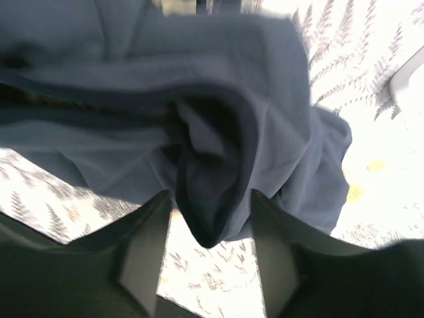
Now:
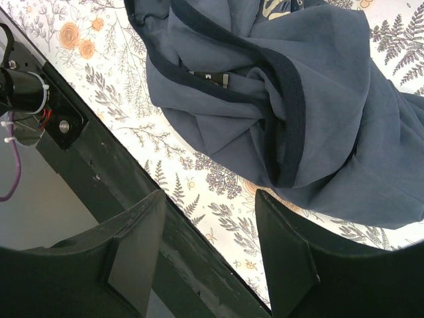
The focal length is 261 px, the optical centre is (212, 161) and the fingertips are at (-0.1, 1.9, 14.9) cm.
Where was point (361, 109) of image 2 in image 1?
[300, 156]
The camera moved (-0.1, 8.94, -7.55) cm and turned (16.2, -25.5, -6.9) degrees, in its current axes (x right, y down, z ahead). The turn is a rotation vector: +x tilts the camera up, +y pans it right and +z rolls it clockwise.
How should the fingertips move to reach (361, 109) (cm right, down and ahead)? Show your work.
Match in image 1: (300, 156)
Lens distortion: small
Without the rotation = (300, 156) rotated by (-16.2, 25.5, 6.9) degrees = (470, 268)
Shift in y = 268 − 109 = 159 px
Pixels from centre = 268 − 161 = 107 px
Depth = (focal length × move down − pixels from centre × move ahead) ÷ shift = (261 × 8.94 − 107 × (-7.55)) ÷ 159 = (2333.34 − (-807.85)) ÷ 159 = 3141.19 ÷ 159 = 19.8 cm
Right of the camera ≈ 11.5 cm
Down from the camera ≈ -4.0 cm
From the fingertips = (right, down, depth) − fingertips = (11.5, -4.0, 19.8) − (-0.1, 1.9, 14.9) = (11.6, -5.9, 4.9) cm
Would closing now pinch that exact spot? no
